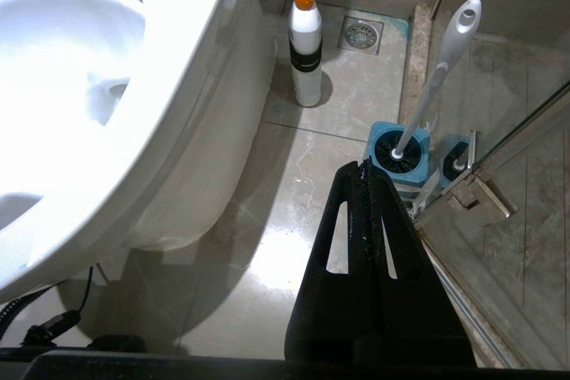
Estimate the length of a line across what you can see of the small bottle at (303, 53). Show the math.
Physical size ~ 5.2 cm
Edges: (290, 53), (321, 53)
Size in the image = 321 - 290 = 31 px
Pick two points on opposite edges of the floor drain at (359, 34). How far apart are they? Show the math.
Physical size ~ 9.1 cm
Edges: (341, 31), (379, 38)
Size in the image = sqrt((379 - 341)**2 + (38 - 31)**2) = 39 px
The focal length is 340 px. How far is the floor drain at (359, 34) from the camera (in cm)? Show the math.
Distance = focal length * physical size / size in the image = 340 * 9.1 / 39 = 79.3 cm
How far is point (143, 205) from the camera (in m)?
0.34
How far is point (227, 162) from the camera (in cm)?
59.5
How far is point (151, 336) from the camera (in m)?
0.59
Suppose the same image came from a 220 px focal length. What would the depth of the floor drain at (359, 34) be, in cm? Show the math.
Distance = focal length * physical size / size in the image = 220 * 9.1 / 39 = 51.3 cm
